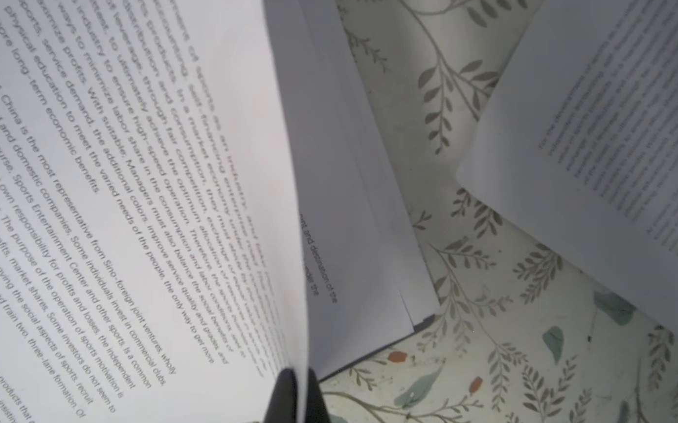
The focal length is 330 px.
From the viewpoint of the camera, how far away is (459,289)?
6.80 inches

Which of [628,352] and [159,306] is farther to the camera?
[628,352]

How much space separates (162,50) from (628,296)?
0.836ft

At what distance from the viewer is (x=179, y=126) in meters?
0.12

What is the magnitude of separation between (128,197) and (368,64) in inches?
4.24

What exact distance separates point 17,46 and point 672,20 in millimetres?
267

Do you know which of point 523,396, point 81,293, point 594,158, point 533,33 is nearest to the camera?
point 81,293

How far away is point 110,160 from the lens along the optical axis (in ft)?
0.38

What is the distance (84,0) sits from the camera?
0.10 metres

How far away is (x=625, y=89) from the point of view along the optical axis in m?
0.17

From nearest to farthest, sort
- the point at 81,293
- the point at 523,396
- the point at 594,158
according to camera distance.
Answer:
the point at 81,293
the point at 594,158
the point at 523,396

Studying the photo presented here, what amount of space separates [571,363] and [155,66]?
9.86 inches

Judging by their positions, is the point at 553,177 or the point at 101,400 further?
the point at 553,177

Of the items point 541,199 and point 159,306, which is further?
point 541,199

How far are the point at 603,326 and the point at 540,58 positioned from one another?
0.467ft

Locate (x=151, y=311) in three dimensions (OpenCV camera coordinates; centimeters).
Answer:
(-8.1, 4.0, 13.4)

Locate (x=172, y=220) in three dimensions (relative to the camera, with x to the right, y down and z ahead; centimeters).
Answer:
(-6.8, 0.3, 12.7)

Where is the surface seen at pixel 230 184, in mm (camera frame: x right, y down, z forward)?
(-45, -10, 129)

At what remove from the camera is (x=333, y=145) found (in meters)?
0.14

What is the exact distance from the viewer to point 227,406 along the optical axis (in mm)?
154

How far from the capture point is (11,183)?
10.8 cm

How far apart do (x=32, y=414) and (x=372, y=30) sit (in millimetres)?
212

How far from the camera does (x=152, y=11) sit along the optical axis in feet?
0.35
